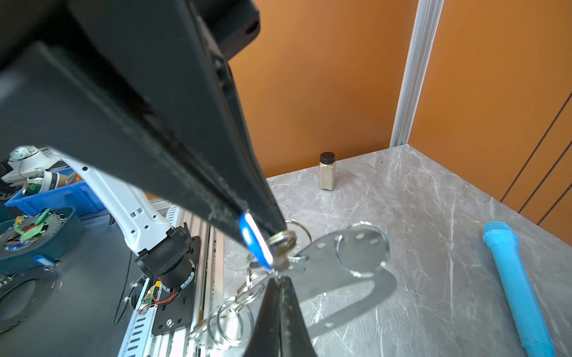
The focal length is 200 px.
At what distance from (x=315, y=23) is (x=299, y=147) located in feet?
1.114

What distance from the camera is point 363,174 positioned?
66.0 centimetres

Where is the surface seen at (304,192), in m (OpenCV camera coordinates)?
(0.077, 0.058, 0.626)

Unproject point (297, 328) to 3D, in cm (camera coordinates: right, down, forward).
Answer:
(0.6, 4.7, 6.4)

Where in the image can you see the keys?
(280, 259)

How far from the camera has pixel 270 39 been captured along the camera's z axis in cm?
52.9

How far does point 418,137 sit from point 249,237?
830 mm

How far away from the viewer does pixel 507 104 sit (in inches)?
17.91

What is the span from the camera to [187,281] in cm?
42.8

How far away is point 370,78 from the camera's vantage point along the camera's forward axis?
25.24 inches

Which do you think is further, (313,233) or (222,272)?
(313,233)

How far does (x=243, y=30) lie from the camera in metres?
0.091

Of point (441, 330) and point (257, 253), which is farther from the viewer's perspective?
point (441, 330)

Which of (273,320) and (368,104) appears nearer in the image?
(273,320)

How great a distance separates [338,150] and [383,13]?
1.304 ft

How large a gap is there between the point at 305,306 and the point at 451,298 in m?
0.259

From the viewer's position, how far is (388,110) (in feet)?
2.339

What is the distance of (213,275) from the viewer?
1.519 feet
